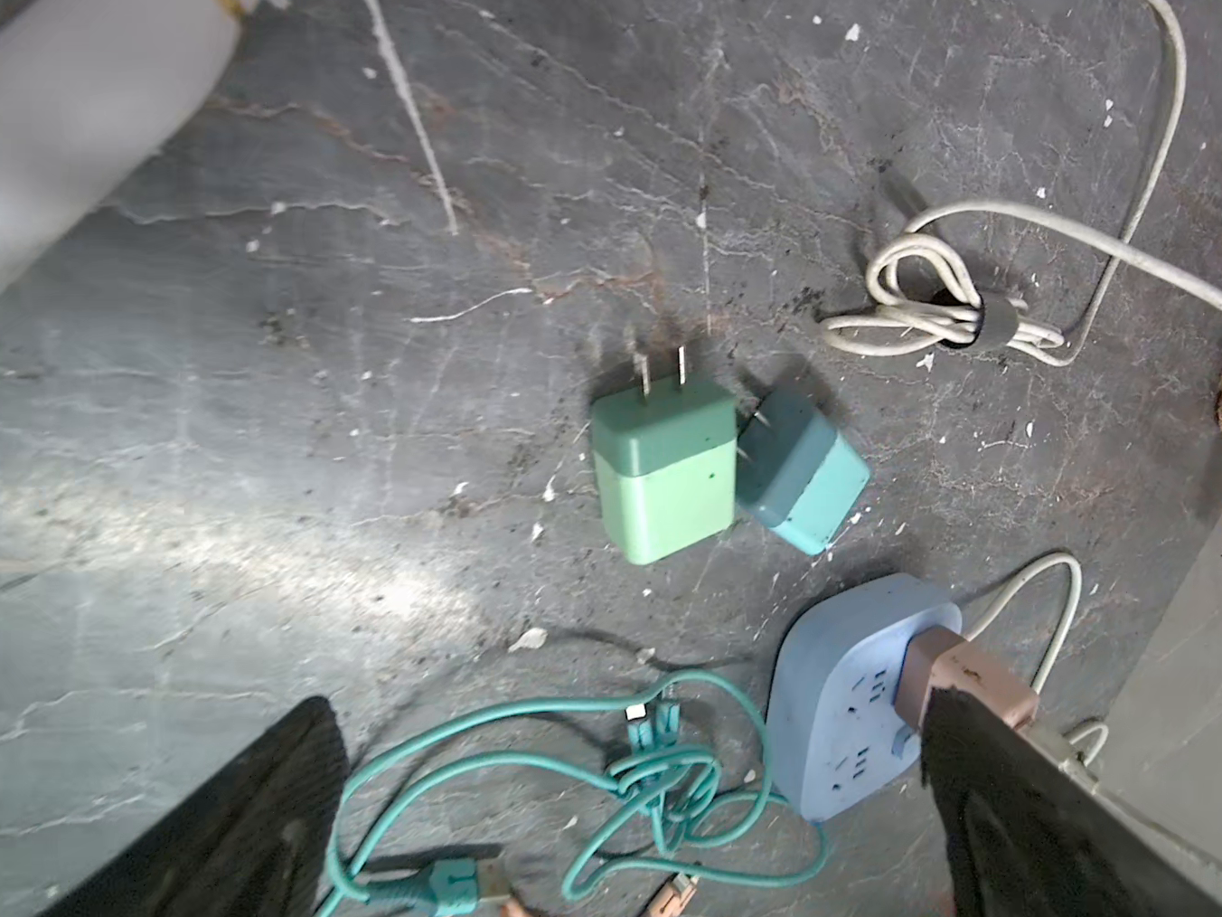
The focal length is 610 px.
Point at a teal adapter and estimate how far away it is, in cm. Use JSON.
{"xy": [805, 480], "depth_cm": 20.9}
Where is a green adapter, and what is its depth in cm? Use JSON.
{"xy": [662, 471], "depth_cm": 17.8}
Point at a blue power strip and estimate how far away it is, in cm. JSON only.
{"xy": [834, 723], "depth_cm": 26.0}
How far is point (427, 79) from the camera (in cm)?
14.3
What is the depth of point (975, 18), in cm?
22.3
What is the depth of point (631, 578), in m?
0.220
